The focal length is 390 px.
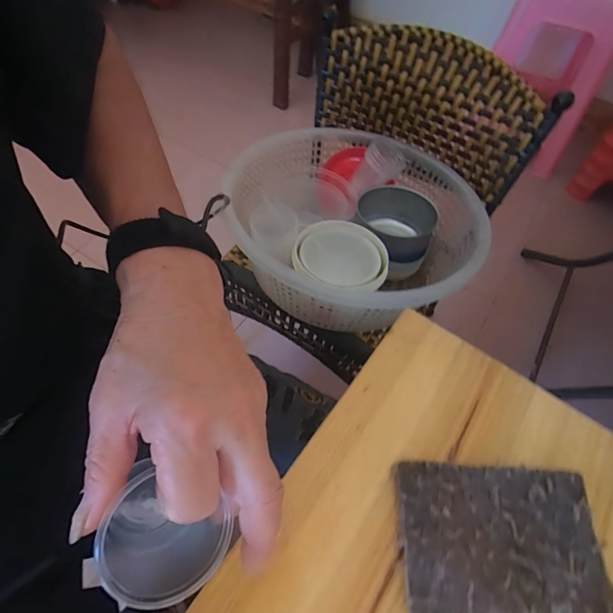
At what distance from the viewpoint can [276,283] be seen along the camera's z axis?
487 millimetres

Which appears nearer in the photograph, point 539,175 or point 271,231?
point 271,231

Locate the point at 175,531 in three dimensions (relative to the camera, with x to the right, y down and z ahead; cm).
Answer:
(-8.1, 14.0, 24.1)

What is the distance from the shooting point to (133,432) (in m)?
0.186

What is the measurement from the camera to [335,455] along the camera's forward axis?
0.270 metres

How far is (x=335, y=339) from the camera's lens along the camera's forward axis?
579mm

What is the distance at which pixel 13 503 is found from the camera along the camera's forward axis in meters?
0.268

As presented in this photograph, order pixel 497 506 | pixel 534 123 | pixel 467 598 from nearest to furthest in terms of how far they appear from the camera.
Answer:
pixel 467 598 → pixel 497 506 → pixel 534 123

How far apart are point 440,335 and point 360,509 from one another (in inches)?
6.05

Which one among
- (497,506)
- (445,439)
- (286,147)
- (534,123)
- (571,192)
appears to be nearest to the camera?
(497,506)

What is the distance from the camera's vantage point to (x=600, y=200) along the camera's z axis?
50.38 inches

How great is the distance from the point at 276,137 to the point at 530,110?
1.180 feet

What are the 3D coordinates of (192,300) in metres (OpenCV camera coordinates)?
(-0.062, -0.003, 0.209)

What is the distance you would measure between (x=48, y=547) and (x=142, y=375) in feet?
0.648

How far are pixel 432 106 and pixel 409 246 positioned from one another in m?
0.229

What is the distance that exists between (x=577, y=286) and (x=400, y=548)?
40.98 inches

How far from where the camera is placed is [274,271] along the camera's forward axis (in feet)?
1.431

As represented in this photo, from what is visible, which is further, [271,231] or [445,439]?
[271,231]

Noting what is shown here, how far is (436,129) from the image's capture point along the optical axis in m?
0.602

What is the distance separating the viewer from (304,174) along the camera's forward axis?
2.166 feet

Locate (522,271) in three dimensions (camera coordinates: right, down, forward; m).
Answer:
(0.624, -0.102, 1.118)

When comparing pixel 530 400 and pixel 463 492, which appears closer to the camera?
pixel 463 492

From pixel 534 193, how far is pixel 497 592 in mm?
1533
